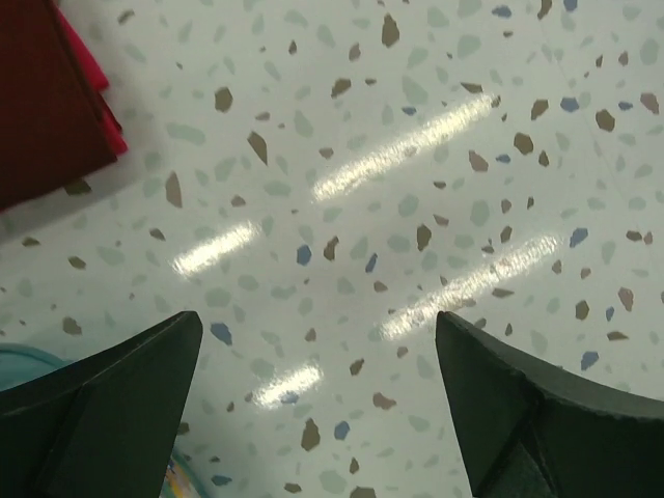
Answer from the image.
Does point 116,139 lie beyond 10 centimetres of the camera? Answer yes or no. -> Yes
